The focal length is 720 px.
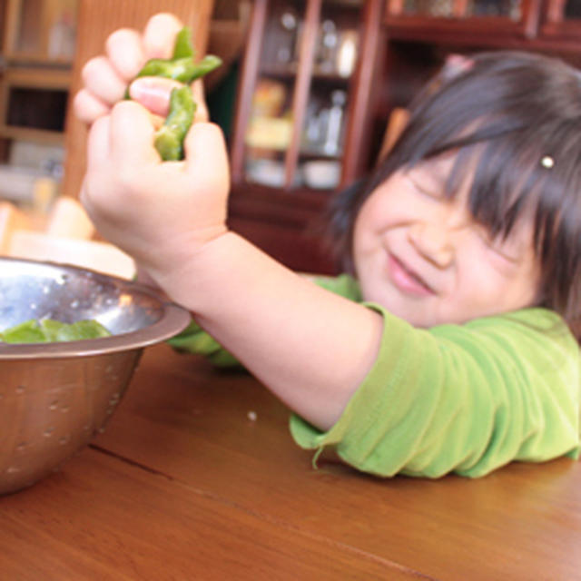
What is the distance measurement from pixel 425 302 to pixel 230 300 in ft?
1.06

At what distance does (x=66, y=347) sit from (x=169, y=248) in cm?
13

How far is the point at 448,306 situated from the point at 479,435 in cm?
21

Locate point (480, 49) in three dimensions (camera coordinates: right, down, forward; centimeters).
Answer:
(67, -86, 255)

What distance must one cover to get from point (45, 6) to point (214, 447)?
5312mm

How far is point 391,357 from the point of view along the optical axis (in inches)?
18.4

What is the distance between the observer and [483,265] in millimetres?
683

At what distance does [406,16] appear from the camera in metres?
2.56

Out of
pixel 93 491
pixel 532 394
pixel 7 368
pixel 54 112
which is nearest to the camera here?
pixel 7 368

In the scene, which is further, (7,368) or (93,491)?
(93,491)

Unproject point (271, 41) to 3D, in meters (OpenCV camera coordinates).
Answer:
(-0.08, -1.02, 2.94)

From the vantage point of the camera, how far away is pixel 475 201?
2.24 feet

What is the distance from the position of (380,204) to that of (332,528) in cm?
45

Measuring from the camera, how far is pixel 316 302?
0.47 meters

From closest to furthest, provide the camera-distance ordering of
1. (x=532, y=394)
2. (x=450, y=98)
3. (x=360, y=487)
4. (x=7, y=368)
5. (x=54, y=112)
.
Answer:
(x=7, y=368) < (x=360, y=487) < (x=532, y=394) < (x=450, y=98) < (x=54, y=112)

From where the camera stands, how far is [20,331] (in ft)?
1.24

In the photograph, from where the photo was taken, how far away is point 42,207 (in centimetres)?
266

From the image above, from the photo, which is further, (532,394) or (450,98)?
(450,98)

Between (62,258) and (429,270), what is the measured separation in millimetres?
474

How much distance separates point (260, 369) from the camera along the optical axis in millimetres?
463

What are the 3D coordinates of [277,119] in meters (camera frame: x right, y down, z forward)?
(-0.05, -0.71, 2.98)

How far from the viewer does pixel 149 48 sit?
0.53m

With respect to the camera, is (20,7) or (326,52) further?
(20,7)
